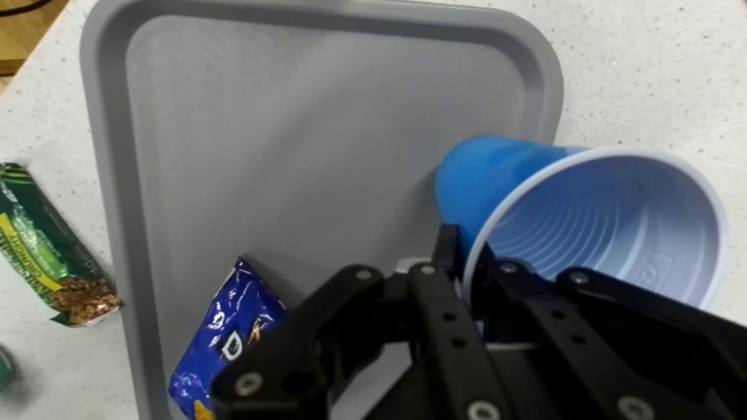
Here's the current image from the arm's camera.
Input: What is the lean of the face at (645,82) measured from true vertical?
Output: 90°
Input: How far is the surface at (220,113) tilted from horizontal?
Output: 0°
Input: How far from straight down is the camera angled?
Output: 23°
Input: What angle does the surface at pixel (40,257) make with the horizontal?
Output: 9°
